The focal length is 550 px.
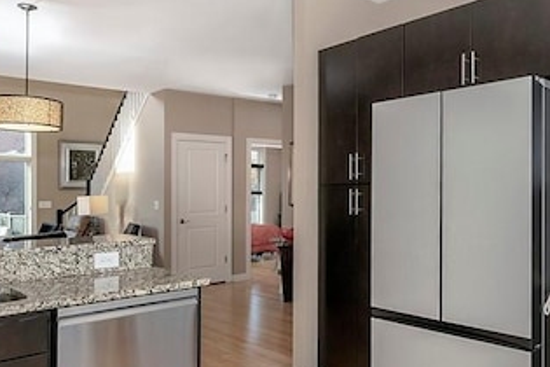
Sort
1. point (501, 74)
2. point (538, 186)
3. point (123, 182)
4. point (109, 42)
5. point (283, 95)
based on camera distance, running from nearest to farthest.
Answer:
point (538, 186) → point (501, 74) → point (109, 42) → point (283, 95) → point (123, 182)

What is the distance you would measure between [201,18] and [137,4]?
0.56m

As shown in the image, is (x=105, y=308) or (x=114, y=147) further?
(x=114, y=147)

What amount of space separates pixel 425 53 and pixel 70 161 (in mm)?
8651

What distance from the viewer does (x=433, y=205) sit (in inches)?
102

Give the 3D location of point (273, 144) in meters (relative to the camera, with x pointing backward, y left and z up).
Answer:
(-8.98, 0.01, 0.63)

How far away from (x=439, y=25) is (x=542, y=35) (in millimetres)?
619

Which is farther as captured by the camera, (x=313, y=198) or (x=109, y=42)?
(x=109, y=42)

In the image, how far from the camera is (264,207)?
1285cm

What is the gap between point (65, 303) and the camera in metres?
2.19

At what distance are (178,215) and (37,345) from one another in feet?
18.6

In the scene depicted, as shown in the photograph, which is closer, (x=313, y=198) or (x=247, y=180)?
(x=313, y=198)

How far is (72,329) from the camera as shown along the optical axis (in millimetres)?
2204

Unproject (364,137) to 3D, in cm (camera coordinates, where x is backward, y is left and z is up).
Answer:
(-345, -57, 29)

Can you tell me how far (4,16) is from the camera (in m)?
4.80

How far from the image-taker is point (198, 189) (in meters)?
7.98

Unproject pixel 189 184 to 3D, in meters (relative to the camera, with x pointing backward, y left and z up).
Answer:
(-7.89, 1.19, -0.02)

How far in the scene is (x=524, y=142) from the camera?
2.23m

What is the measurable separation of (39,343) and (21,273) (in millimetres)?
578

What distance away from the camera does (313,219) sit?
148 inches

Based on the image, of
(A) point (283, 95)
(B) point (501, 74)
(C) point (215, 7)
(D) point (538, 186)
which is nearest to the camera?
(D) point (538, 186)

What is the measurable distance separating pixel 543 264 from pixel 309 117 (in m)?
2.01

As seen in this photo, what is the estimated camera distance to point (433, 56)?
9.83ft
